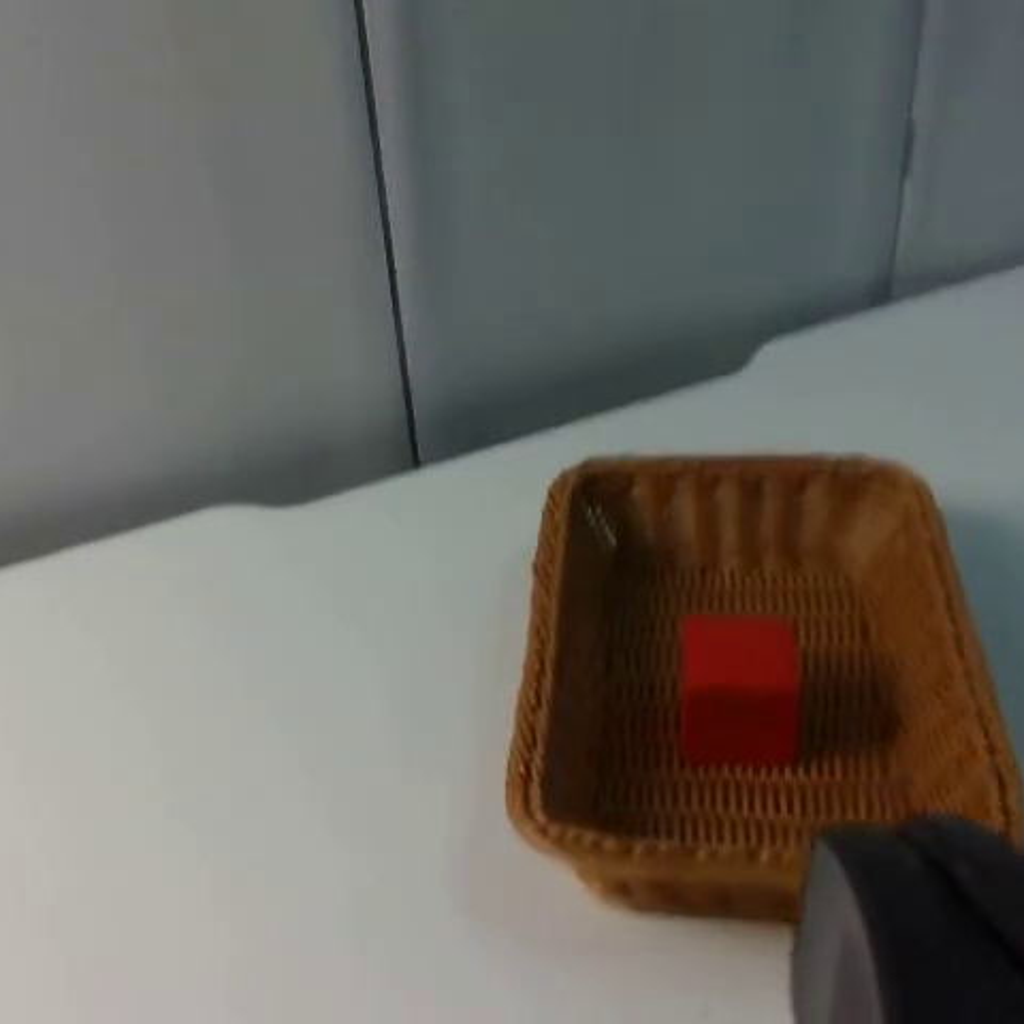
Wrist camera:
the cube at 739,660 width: 52 mm
